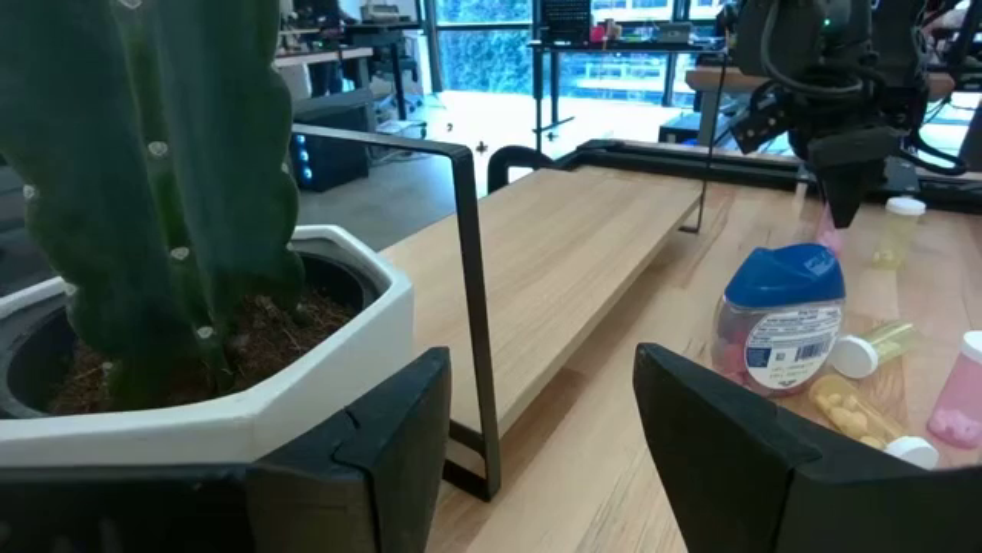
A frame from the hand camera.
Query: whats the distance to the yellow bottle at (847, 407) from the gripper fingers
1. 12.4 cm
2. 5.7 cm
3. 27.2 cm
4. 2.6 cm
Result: 3
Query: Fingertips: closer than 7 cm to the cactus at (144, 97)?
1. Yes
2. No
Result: 2
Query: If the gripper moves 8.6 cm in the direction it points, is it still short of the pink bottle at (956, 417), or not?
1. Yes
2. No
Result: 1
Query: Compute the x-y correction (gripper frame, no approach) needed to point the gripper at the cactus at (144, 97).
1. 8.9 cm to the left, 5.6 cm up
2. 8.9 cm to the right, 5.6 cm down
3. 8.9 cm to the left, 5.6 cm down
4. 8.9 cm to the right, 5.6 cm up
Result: 1
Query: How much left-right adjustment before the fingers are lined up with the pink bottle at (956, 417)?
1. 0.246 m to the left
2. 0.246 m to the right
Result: 2
